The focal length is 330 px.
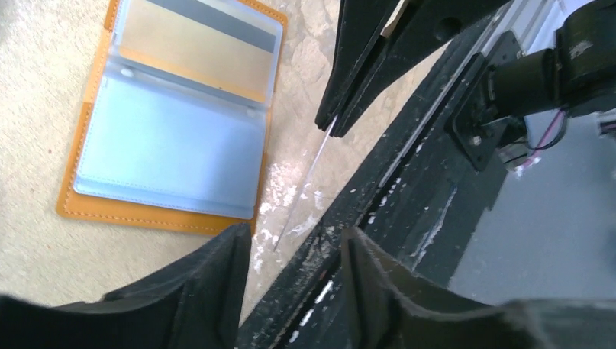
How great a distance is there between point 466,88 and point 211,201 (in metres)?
0.298

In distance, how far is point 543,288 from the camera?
0.408 meters

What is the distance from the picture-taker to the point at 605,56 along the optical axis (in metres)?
0.258

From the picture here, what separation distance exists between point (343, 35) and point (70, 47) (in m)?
0.144

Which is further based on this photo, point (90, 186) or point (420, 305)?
point (90, 186)

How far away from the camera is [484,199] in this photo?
352 millimetres

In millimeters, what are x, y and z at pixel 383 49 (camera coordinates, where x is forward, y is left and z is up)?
(125, -29, 47)

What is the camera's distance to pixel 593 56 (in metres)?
0.265

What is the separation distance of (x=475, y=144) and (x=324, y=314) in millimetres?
237

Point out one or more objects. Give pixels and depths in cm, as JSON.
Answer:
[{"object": "thin credit card", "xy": [308, 176], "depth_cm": 24.2}, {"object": "mustard-yellow card holder", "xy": [84, 209], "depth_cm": 16.1}]

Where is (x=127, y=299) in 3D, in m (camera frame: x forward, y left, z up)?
(0.068, 0.037, -0.026)

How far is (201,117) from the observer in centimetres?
19.4

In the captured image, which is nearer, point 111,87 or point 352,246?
point 352,246

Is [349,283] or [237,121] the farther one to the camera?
[237,121]

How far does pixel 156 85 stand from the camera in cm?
18.2

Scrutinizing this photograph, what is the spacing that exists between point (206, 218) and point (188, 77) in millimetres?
82

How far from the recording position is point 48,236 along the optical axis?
0.158m

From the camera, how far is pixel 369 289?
0.082 meters
